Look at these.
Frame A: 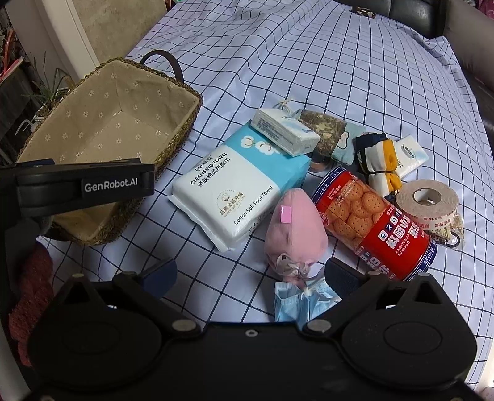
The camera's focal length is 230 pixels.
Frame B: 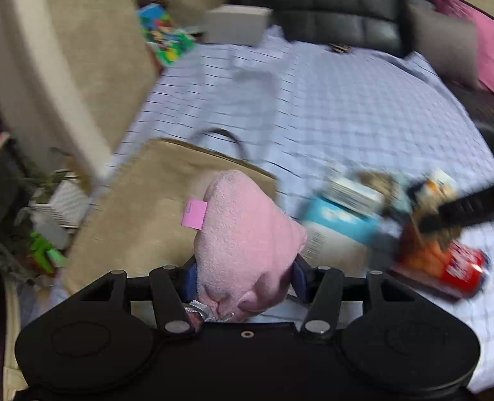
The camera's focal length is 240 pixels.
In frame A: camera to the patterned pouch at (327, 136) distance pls Depth: 28.1 centimeters.
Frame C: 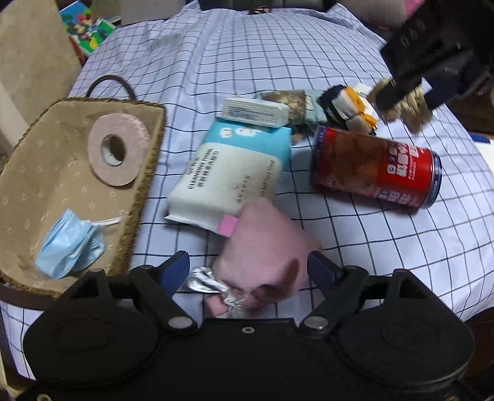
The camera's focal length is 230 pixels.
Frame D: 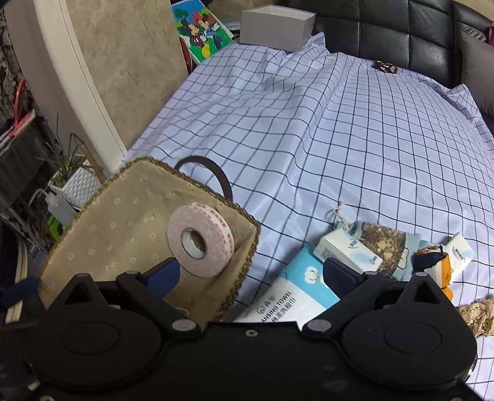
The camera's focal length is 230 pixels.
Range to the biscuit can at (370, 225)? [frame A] Close to 21.0 centimeters.
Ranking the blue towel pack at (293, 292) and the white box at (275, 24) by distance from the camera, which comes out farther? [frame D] The white box is further.
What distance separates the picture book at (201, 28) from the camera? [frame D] Depth: 62.5 centimeters.
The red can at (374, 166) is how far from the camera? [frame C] The red can at (374, 166) sits about 21.2 centimeters away.
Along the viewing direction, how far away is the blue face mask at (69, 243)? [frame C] That's 16.7 centimeters.
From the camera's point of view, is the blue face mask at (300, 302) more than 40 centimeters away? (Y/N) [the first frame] N
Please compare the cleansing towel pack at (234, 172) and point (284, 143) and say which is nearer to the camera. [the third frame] The cleansing towel pack at (234, 172) is closer.
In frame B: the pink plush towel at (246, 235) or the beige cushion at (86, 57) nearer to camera Should be the pink plush towel.
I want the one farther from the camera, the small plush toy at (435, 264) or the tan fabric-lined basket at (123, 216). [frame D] The tan fabric-lined basket is the more distant one.
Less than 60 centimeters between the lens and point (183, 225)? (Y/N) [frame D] Y
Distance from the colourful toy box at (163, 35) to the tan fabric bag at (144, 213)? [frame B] Straight line: 73.2 centimeters.
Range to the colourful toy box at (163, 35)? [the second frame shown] Somewhere near 66.7 centimeters.
